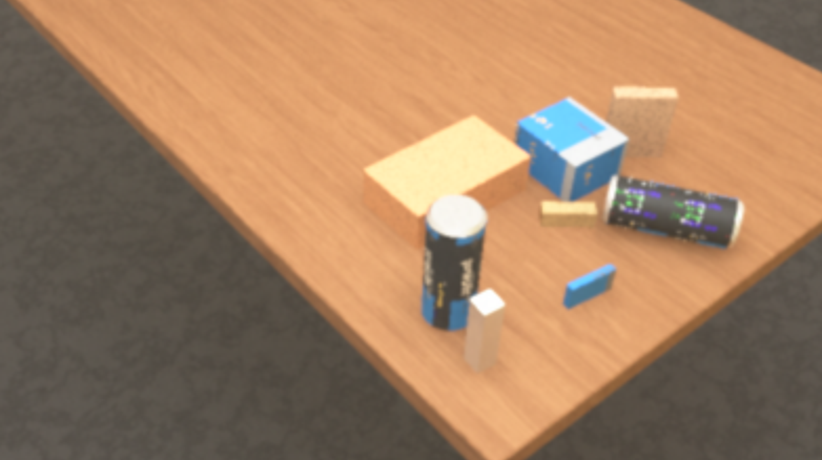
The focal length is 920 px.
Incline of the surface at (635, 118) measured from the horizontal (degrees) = 90 degrees
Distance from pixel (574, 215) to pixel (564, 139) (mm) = 88 mm
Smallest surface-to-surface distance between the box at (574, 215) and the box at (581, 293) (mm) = 83 mm
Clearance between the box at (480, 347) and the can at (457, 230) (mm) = 27 mm
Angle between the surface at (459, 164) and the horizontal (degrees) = 0 degrees
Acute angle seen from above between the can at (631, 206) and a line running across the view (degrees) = 16 degrees
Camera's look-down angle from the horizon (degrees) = 44 degrees
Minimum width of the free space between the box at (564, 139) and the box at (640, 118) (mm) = 10 mm
